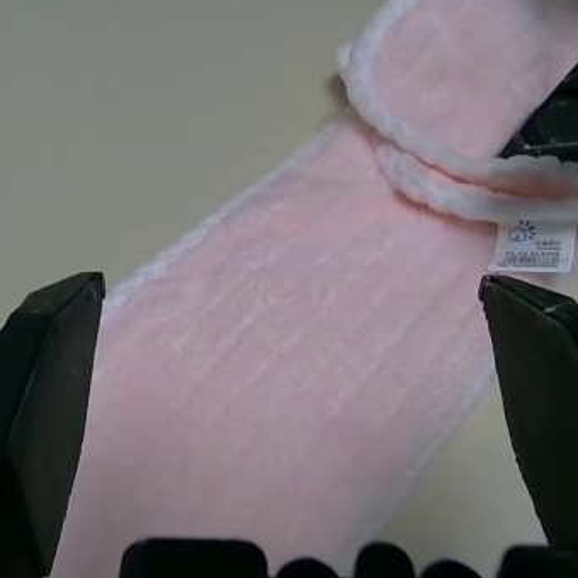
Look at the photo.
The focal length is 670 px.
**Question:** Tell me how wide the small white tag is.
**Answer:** 27 mm, roughly.

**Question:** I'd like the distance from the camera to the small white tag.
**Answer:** It's 233 mm away.

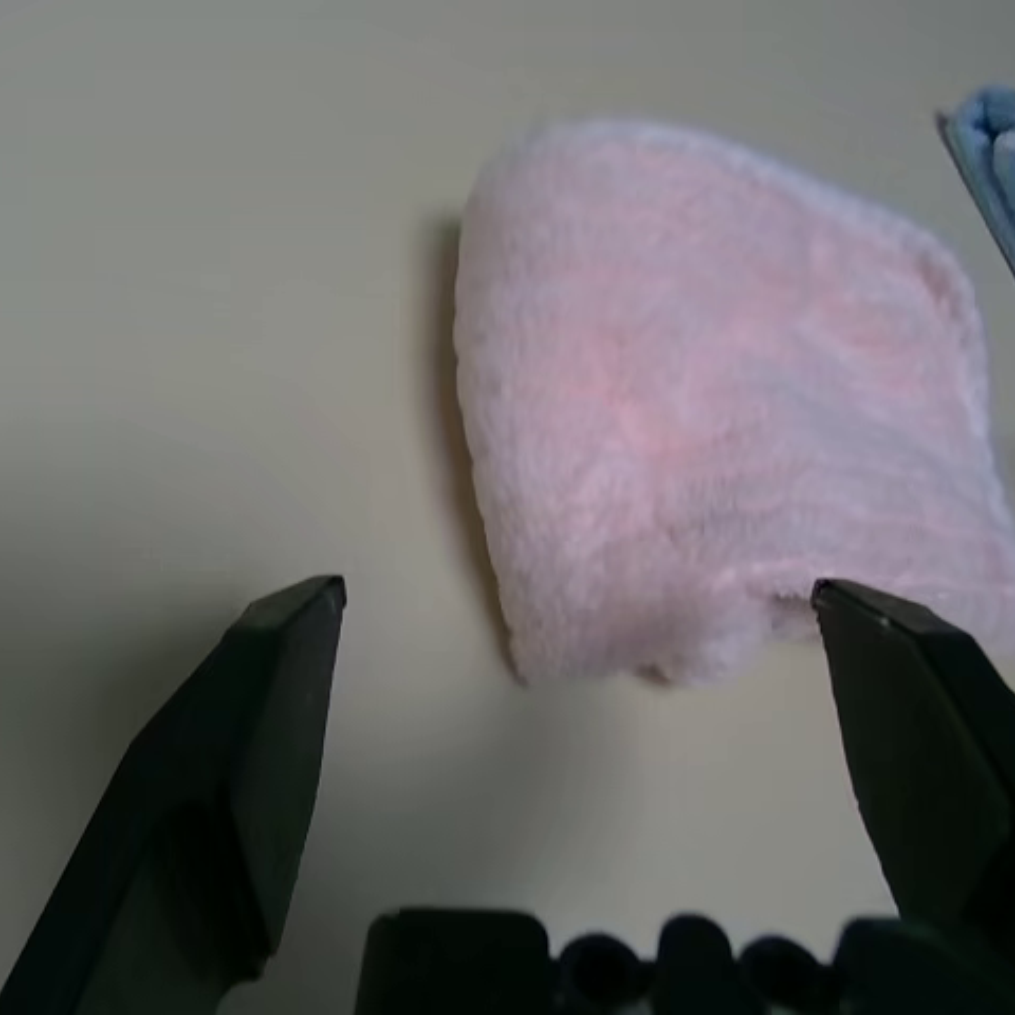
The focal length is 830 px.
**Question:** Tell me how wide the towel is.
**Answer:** 117 mm, roughly.

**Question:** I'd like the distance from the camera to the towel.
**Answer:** It's 176 mm away.

